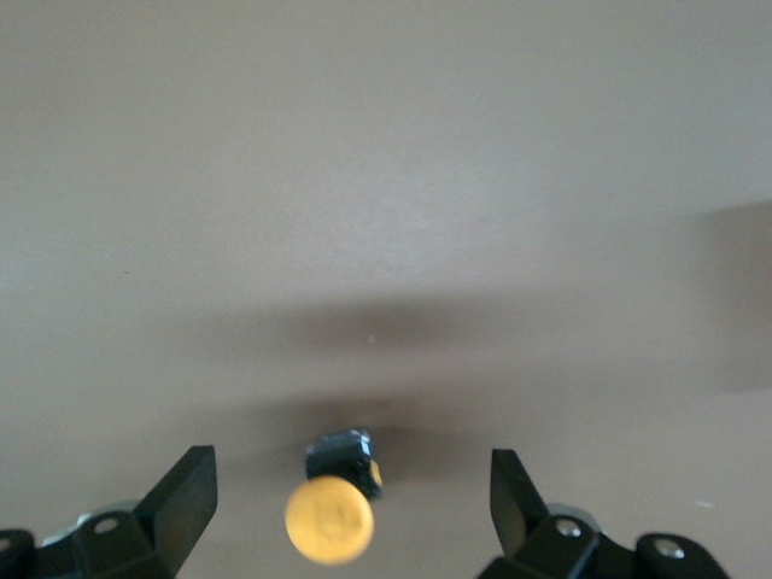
For the fingers to point straight at the button located at (328,520), how much horizontal and vertical travel is needed?
Options: 0.016 metres left and 0.046 metres down | 0.016 metres left and 0.046 metres up
0.016 metres left and 0.046 metres down
How far to go forward till I'm level with the button located at (328,520)?
Options: 0.026 metres | 0.073 metres | 0.037 metres | 0.052 metres
0.037 metres
